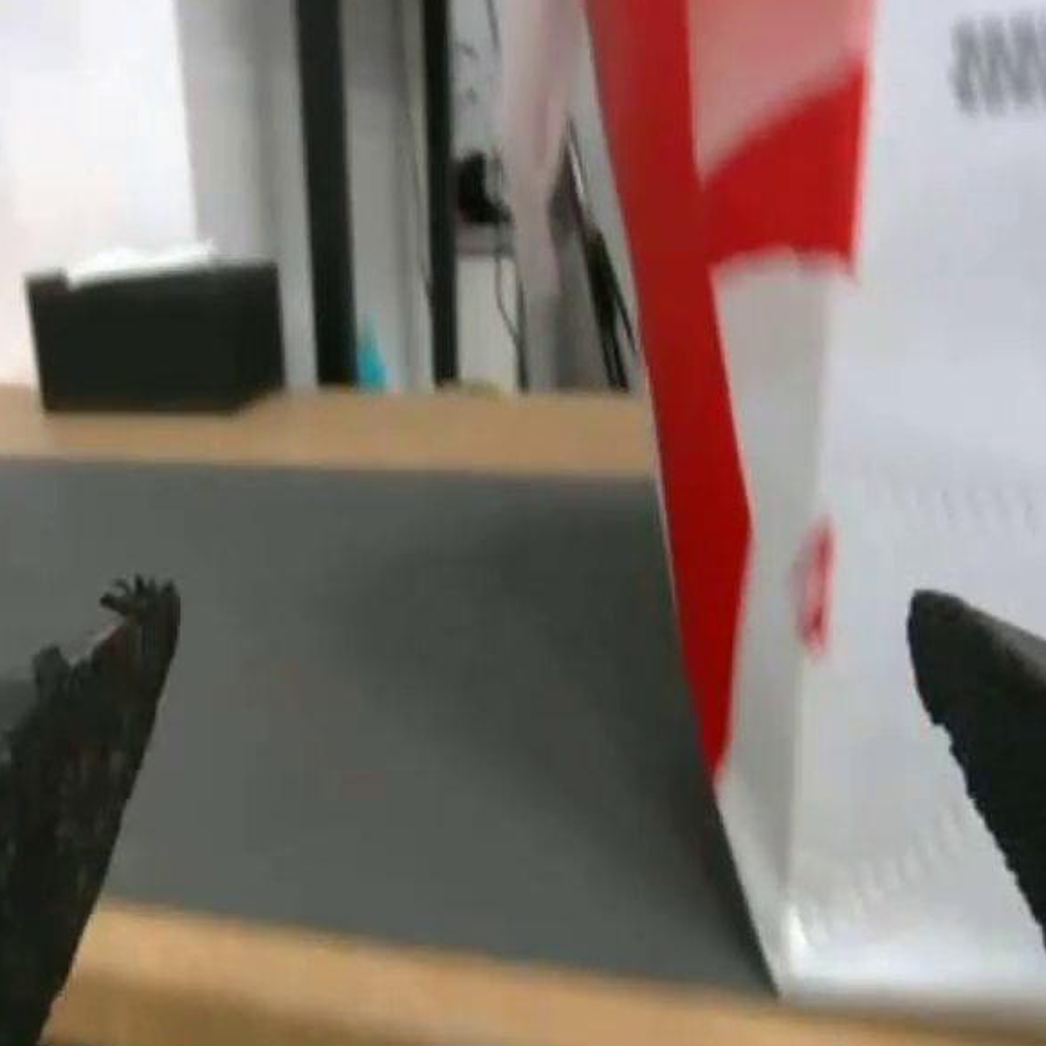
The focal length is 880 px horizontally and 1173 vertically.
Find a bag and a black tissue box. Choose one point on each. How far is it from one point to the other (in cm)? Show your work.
Bag: pixel (987, 229), depth ≈ 18.9 cm
Black tissue box: pixel (181, 338), depth ≈ 78.4 cm
Difference across the image ≈ 39.6 cm
Depth difference = 78.4 − 18.9 = 59.5 cm
Total distance = √(difference across the image² + depth difference²) = √(39.6² + 59.5²) = 71.5 cm
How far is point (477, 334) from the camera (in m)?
1.91
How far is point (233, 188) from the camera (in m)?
0.95
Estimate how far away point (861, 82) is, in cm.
19.0
